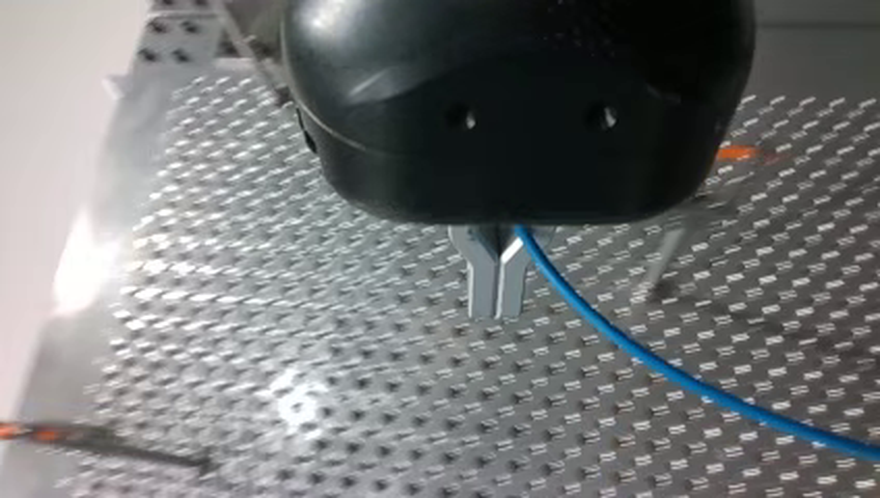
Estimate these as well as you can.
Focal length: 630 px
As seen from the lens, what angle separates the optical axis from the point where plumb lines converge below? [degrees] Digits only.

25

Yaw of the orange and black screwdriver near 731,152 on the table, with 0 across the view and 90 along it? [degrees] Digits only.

8

